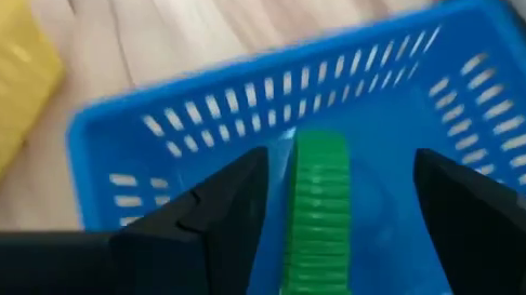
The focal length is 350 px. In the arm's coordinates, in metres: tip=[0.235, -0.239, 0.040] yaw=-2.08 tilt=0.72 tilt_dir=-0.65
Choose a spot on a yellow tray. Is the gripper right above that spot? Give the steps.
Yellow tray: at (11, 62)
Spot straight below the gripper: (334, 172)
Offset right in the image ≈ -0.115 m
Offset up in the image ≈ 0.036 m
Image right, in the arm's axes = (cos(yaw), sin(yaw)) = (cos(-2.08), sin(-2.08)) = (-0.487, -0.873)
Image up, in the arm's axes = (-sin(yaw), cos(yaw)) = (0.873, -0.487)
Move = offset right × image right + offset up × image up = -0.115 × (-0.487, -0.873) + 0.036 × (0.873, -0.487) = (0.087, 0.083) m
Goal = tip + move = (0.235, -0.239) + (0.087, 0.083) = (0.322, -0.156) m
Distance to move = √(0.087² + 0.083²) = 0.120 m
Lined up (within 0.02 m)? 0.120 ≥ 0.02, so no
